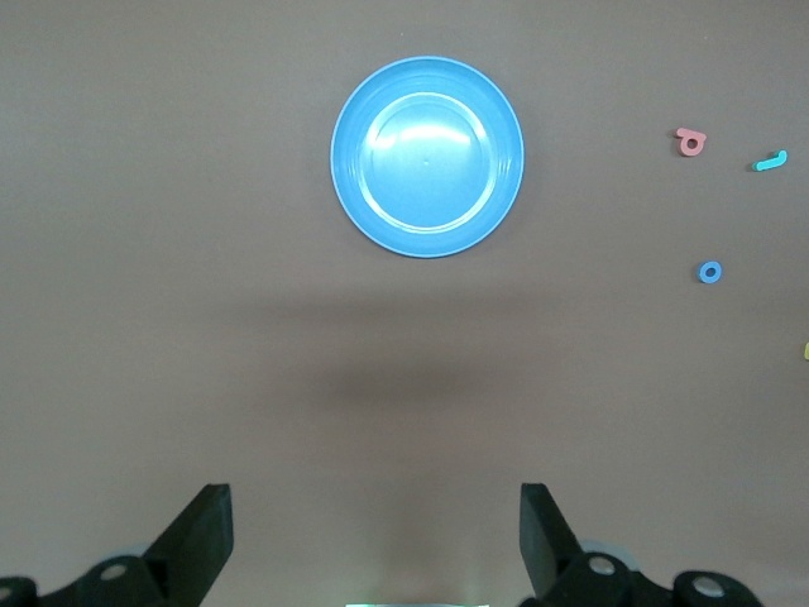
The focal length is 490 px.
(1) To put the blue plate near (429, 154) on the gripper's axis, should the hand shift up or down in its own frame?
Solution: Up
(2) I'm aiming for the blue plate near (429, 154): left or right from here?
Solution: Right
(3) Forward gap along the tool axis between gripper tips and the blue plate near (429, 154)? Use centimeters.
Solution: 36.8 centimeters
